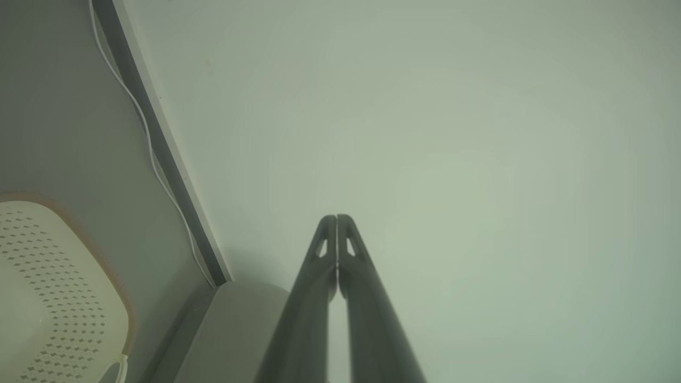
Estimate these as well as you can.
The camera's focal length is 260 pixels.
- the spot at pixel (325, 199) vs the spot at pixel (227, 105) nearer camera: The spot at pixel (227, 105)
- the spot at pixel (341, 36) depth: 54 cm
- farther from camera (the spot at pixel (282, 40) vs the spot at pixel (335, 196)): The spot at pixel (335, 196)
